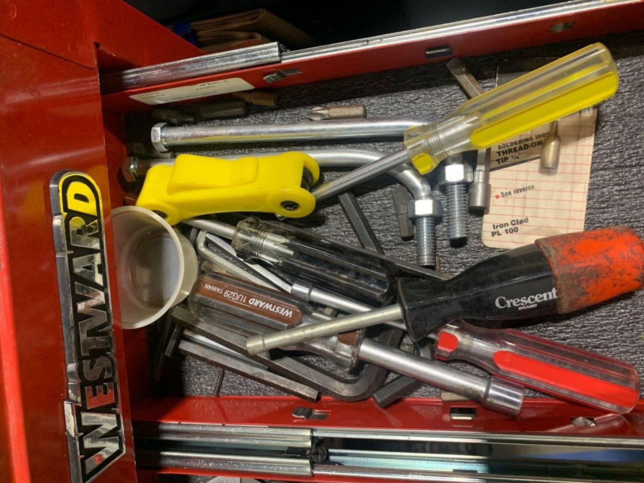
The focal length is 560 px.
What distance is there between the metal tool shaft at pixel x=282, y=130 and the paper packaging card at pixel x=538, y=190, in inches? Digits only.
5.8
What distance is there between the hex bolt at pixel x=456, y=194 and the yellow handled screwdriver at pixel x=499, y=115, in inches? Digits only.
1.9
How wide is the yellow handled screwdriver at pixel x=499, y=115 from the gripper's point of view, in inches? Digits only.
1.0
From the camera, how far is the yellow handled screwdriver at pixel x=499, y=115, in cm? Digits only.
27.3
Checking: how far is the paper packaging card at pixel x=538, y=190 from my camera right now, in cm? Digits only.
30.7
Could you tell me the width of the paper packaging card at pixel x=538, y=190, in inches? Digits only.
2.5
